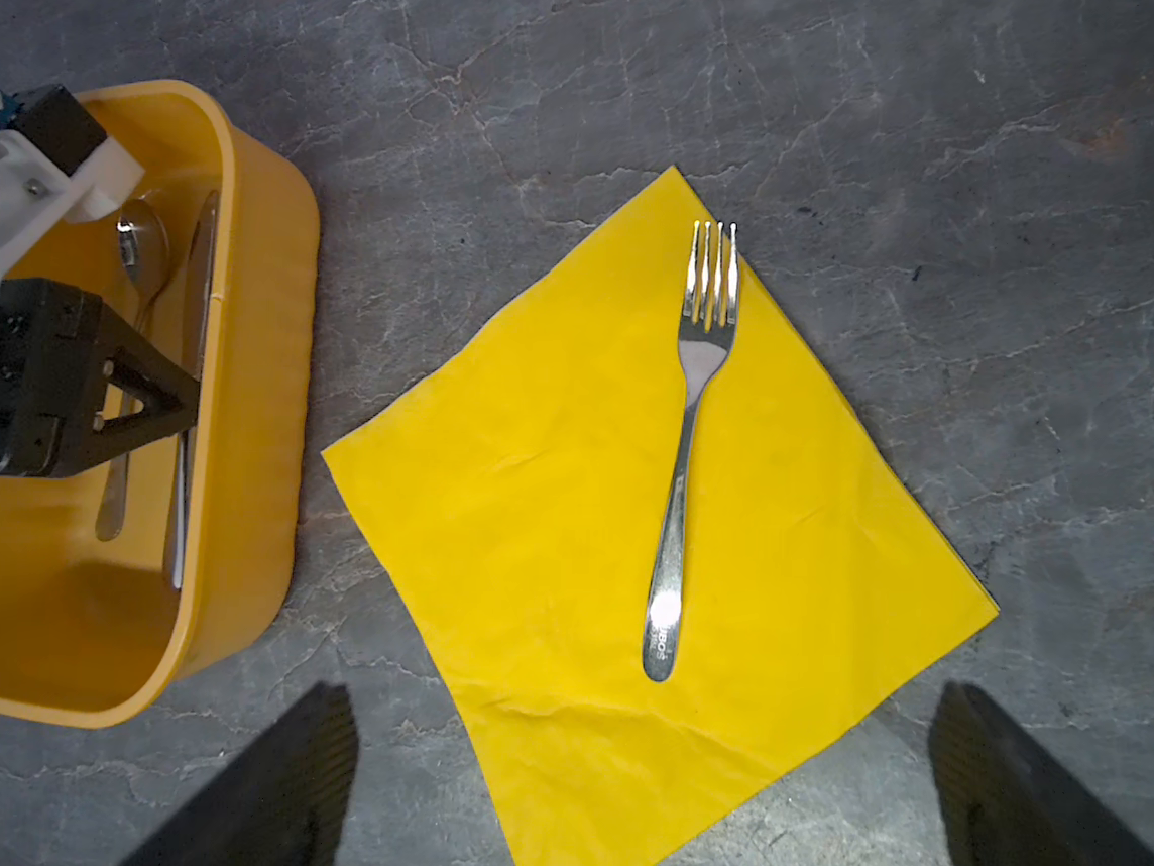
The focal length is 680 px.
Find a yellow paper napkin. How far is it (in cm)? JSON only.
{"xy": [505, 476], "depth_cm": 29.0}
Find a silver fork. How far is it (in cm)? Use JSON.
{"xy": [707, 329], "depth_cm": 27.4}
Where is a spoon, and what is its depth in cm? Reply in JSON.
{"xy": [142, 233], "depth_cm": 35.4}
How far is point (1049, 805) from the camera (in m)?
0.068
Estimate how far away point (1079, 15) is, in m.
0.252
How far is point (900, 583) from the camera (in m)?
0.241
